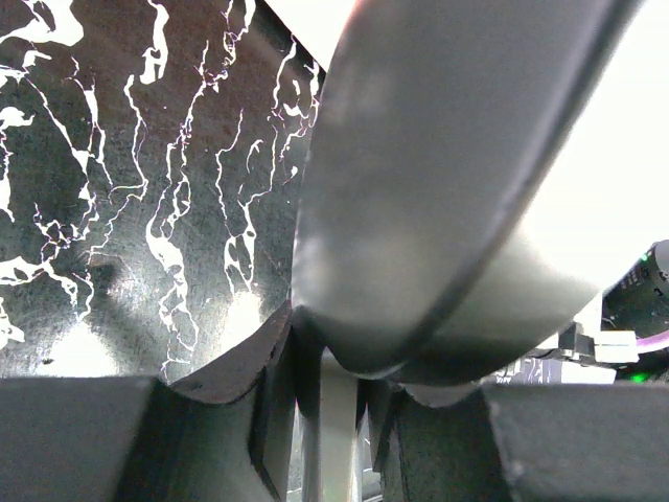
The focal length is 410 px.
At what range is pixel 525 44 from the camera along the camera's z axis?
0.04 meters

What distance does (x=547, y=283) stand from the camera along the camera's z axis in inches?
2.04

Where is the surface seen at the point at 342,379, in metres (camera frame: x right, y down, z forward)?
(0.001, 0.028, 0.092)

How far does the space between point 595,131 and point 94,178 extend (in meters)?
0.25

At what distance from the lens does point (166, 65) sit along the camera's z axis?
257 millimetres

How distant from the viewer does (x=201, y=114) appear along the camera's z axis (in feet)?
0.90

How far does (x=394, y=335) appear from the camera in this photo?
2.56 inches

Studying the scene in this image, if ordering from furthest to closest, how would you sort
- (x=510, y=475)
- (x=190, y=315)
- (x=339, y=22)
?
1. (x=339, y=22)
2. (x=190, y=315)
3. (x=510, y=475)

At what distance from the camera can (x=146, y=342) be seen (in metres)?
0.25

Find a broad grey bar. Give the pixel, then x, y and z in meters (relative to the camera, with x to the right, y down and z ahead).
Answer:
(439,188), at (0.014, -0.009, 0.057)

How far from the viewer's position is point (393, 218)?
6.7cm

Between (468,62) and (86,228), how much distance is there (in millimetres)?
235

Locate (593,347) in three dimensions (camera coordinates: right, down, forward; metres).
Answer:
(0.141, 0.051, 0.221)

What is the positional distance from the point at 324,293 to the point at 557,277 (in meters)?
0.05

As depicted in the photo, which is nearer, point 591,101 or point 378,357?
point 591,101

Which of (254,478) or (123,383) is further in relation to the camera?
(254,478)

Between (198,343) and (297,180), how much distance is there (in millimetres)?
147

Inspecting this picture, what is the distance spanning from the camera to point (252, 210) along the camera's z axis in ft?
0.99
